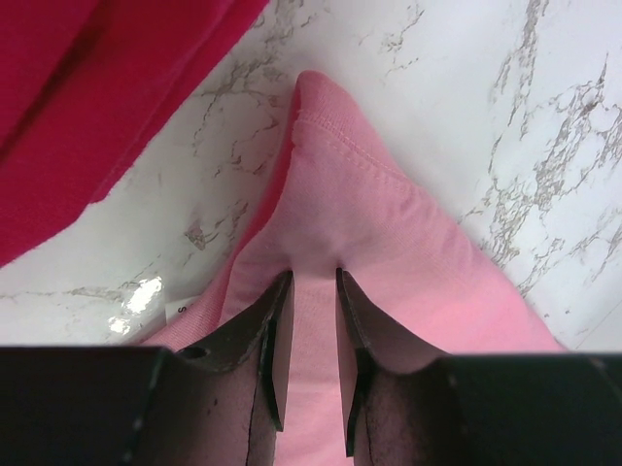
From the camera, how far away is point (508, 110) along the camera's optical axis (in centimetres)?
16.6

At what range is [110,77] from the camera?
0.200 ft

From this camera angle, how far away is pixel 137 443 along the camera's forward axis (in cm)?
3.4

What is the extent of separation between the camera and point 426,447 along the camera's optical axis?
0.151ft

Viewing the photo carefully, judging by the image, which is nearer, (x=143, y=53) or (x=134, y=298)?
(x=143, y=53)

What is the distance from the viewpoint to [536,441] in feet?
0.099

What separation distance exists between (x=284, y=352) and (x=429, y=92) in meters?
0.112

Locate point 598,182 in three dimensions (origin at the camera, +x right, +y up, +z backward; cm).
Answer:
(16.0, 3.0, -21.3)

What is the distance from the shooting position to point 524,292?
0.231m

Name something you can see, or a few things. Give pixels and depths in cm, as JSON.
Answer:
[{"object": "white label", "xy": [180, 311], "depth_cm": 14.3}]

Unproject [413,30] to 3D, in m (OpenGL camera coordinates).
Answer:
(0.034, 0.072, -0.133)

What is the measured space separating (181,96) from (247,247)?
0.058 m

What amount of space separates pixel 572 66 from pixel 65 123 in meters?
0.199

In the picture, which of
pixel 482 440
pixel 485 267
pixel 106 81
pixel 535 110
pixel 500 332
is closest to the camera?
pixel 482 440

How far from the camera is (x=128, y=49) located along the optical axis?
0.061m

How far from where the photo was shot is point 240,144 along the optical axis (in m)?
0.127

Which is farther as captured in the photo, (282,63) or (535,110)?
(535,110)

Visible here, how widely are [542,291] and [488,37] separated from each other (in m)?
0.165
